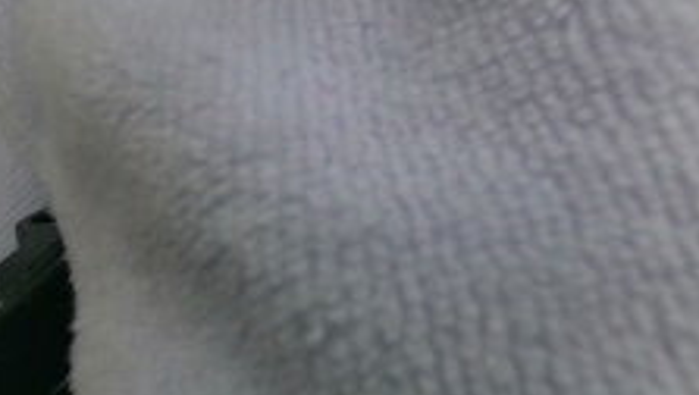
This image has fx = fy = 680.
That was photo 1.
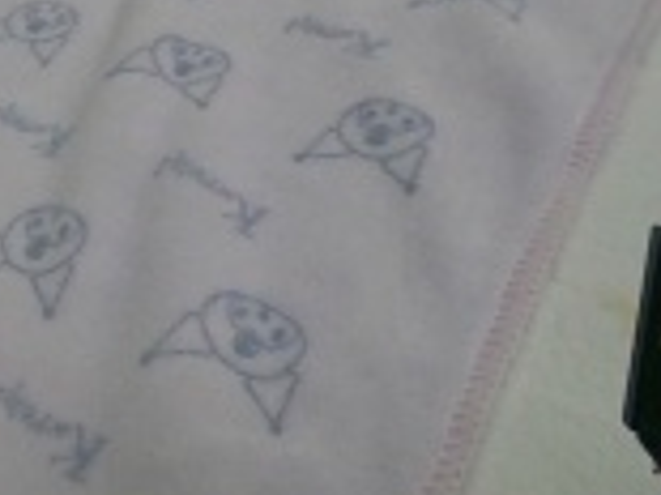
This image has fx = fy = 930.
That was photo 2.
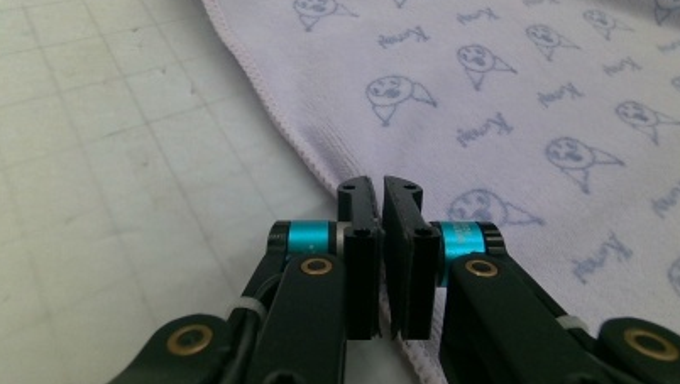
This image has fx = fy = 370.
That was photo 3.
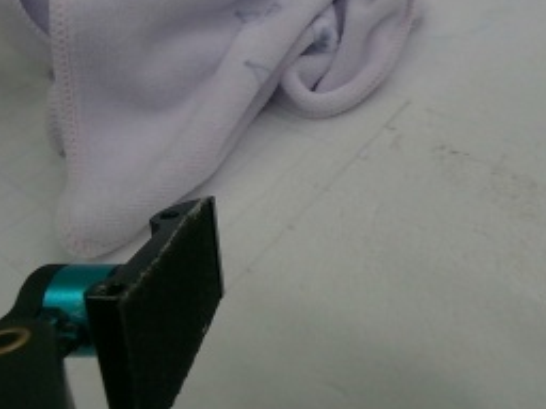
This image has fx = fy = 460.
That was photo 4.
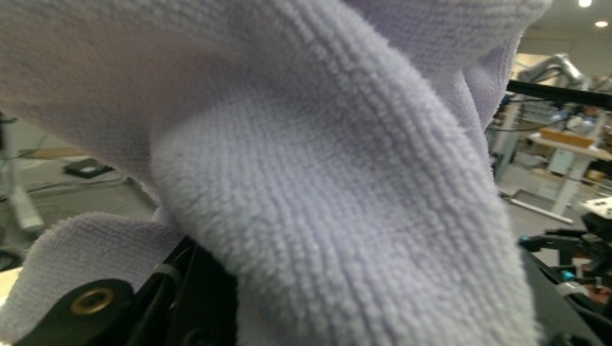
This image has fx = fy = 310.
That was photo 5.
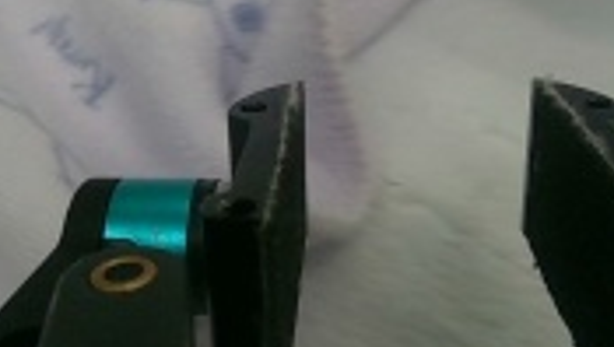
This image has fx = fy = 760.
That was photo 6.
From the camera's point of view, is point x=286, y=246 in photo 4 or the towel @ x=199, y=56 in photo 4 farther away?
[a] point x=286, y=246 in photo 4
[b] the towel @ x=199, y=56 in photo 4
b
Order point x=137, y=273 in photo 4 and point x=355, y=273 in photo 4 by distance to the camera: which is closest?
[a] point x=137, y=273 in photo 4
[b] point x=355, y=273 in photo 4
a
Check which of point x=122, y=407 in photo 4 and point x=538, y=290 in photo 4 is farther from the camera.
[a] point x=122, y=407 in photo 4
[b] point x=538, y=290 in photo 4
b
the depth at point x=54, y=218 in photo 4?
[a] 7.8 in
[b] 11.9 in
a
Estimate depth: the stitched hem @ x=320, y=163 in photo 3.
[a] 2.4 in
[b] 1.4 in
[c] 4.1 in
c
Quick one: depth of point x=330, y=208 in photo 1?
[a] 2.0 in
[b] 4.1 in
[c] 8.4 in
a
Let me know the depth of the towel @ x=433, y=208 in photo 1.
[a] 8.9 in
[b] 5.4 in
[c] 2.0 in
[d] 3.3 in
c
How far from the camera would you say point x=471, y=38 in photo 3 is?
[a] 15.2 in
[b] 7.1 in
b
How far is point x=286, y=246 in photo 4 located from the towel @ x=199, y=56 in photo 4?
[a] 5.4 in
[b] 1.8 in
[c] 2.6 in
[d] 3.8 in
d
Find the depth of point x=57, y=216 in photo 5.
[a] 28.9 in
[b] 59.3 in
b
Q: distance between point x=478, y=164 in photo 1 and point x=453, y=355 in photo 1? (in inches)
0.6 in
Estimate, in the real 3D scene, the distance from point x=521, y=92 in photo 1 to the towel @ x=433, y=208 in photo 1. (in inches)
0.4 in
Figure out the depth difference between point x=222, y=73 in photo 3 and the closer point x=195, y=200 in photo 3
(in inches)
1.1 in
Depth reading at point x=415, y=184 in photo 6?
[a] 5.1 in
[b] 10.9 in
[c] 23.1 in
a
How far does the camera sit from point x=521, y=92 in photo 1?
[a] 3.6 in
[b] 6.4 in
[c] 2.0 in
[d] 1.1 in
c
